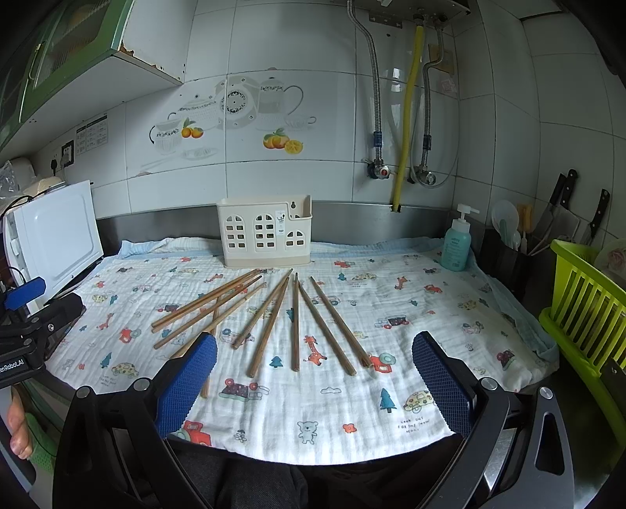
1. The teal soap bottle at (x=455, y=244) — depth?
495mm or so.
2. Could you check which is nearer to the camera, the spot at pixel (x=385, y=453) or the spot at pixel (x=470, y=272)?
I'd say the spot at pixel (x=385, y=453).
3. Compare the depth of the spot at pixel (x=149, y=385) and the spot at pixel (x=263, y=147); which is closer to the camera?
That would be the spot at pixel (x=149, y=385).
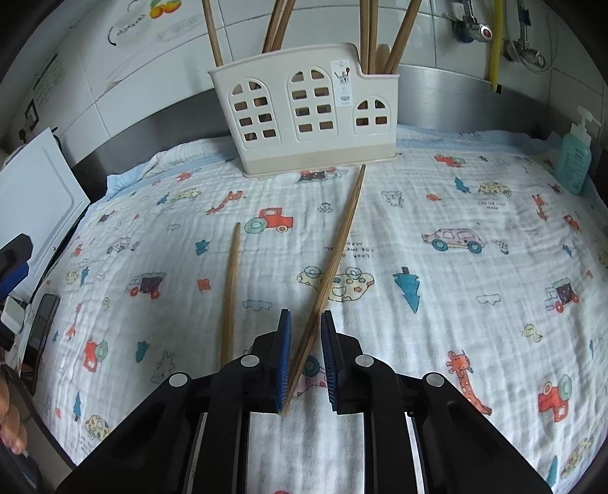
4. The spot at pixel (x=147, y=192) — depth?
315mm or so.
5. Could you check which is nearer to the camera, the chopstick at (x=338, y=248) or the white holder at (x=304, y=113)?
I'd say the chopstick.
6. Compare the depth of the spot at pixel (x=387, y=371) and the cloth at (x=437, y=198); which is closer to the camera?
That would be the spot at pixel (x=387, y=371).
